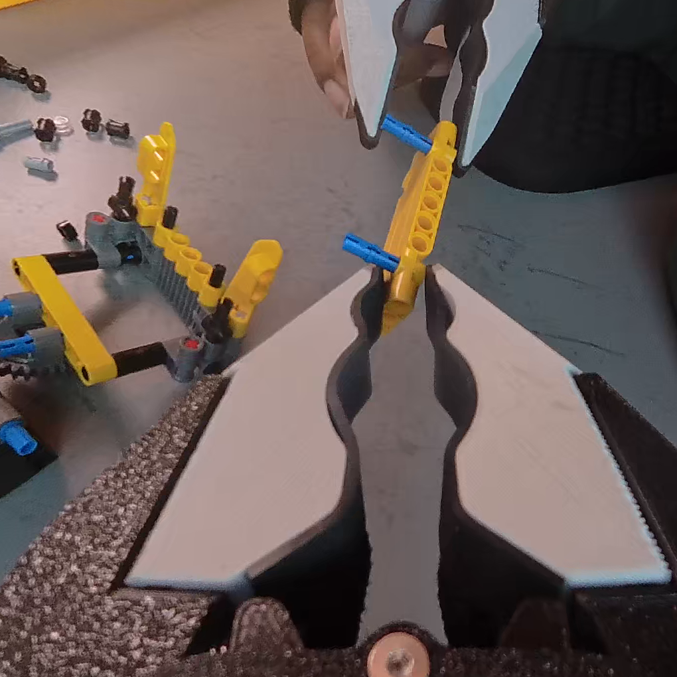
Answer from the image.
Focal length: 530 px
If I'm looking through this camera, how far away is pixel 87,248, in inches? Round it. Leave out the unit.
8
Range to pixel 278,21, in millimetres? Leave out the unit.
340
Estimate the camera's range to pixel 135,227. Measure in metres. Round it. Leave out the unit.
0.21
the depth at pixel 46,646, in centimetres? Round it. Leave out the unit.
6
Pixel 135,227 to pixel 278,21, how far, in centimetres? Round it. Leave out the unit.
21
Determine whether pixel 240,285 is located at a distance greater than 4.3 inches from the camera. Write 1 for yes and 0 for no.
1
